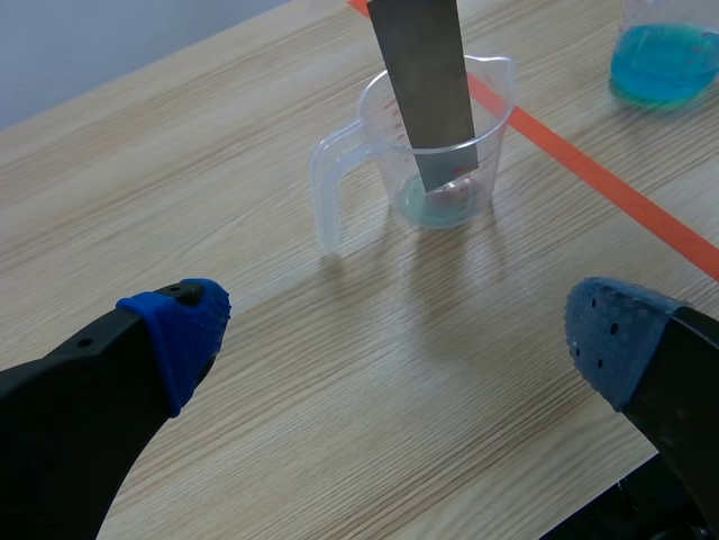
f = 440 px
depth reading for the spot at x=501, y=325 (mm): 269
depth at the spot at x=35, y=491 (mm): 63
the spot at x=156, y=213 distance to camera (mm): 378
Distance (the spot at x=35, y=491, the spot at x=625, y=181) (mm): 354
